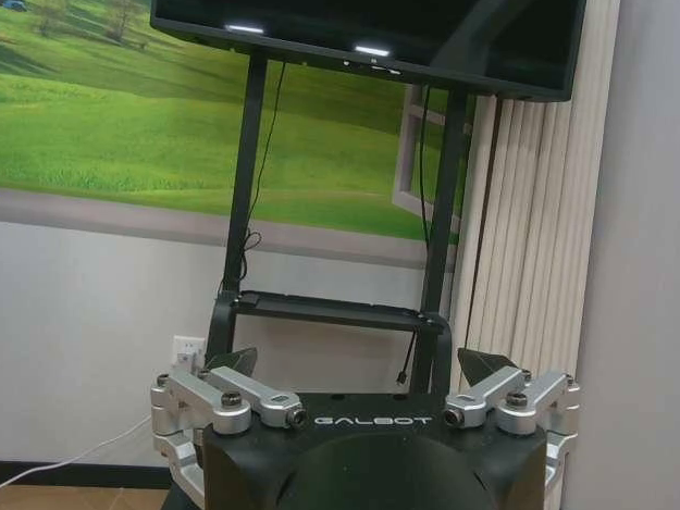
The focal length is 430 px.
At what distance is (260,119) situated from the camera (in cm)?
113.8

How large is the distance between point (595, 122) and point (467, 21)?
18.50 inches

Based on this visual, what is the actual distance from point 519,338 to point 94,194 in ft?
3.864

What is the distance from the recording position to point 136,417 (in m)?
1.138

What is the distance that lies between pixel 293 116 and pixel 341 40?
0.921 feet

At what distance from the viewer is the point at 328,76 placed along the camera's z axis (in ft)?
3.815

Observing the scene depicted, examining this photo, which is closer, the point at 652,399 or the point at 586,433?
the point at 652,399

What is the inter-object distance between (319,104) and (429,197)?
0.401 meters

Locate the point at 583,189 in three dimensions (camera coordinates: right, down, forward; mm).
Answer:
(653, -175, 1141)

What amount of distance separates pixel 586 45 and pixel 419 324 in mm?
885

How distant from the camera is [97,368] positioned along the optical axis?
3.660ft

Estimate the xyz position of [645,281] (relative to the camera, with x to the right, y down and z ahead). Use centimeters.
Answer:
(73.6, 6.3, 102.1)

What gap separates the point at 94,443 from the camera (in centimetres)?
112.5

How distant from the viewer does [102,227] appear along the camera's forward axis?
1097mm

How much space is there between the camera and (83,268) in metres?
1.096

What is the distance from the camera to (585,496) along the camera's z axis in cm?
111.8

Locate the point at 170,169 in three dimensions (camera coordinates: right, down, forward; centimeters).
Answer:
(-44.5, -22.5, 111.6)

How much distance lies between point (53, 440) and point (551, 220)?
56.81 inches

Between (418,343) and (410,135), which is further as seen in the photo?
(410,135)

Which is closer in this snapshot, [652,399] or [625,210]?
[652,399]

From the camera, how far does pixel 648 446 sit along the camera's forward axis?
968 millimetres
